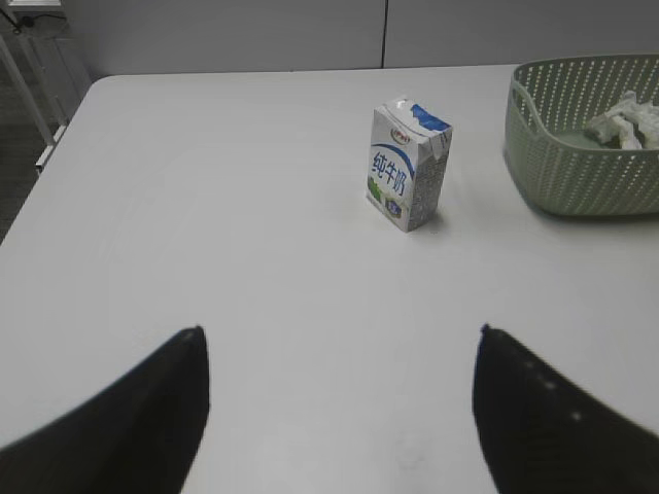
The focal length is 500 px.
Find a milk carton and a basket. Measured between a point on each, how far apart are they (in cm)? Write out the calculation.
Milk carton: pixel (410, 139), depth ≈ 42.7 cm
Basket: pixel (575, 177), depth ≈ 44.4 cm
Gap across the image ≈ 14.9 cm
Depth gap = 44.4 − 42.7 = 1.7 cm
Straight-line distance = √(gap across the image² + depth gap²) = √(14.9² + 1.7²) = 15.0 cm
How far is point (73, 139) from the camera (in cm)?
60.9
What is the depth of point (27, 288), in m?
0.444
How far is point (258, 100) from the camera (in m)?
0.672
